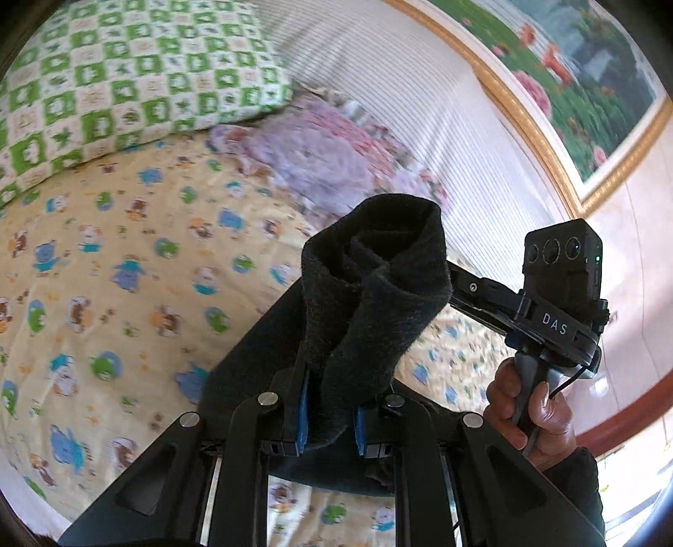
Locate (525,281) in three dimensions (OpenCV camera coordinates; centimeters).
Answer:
(17.3, -0.1, 18.3)

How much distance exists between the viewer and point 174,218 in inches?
9.74

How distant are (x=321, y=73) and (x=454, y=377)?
2.148 feet

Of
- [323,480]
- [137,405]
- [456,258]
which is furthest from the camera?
[456,258]

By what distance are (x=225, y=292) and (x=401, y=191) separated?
14.38 inches

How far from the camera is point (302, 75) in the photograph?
43.2 centimetres

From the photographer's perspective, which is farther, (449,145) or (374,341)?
(449,145)

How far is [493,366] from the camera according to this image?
50.3 cm

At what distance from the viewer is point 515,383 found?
15.1cm

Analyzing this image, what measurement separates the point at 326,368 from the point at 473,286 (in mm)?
101

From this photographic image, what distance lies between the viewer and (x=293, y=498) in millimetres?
172

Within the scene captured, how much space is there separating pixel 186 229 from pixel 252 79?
0.307 m

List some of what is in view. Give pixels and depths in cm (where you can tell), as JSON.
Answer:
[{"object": "dark pants", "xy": [370, 295]}, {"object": "green-checked pillow", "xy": [126, 76]}, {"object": "striped headboard", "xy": [421, 105], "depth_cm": 42.2}, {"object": "yellow bear-print sheet", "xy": [105, 274]}]

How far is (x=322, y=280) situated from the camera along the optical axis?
0.090 m

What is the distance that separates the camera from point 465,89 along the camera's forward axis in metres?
0.381

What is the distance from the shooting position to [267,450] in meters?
0.064

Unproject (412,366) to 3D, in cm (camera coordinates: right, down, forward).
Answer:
(11.8, 12.1, 35.1)

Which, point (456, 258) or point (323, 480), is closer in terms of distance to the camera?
point (323, 480)
